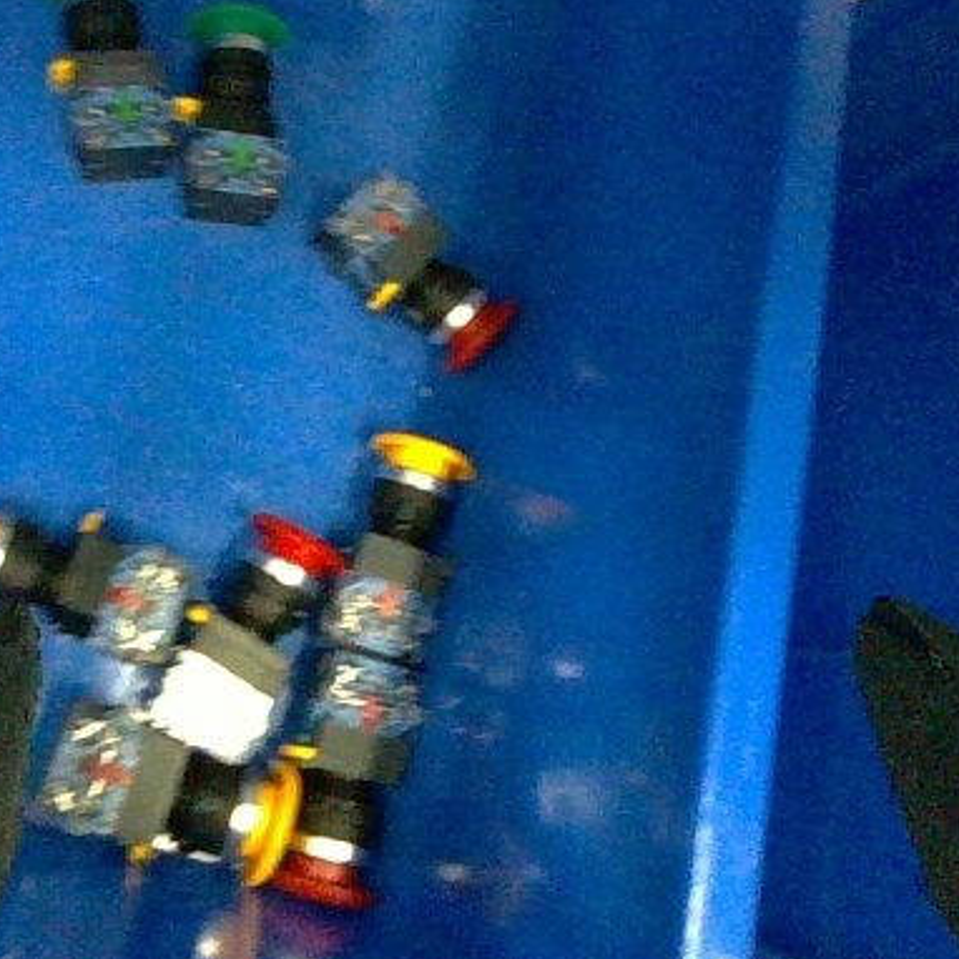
How far back from the lens is the yellow cap @ [420, 455] (m)? 0.351 metres from the camera.
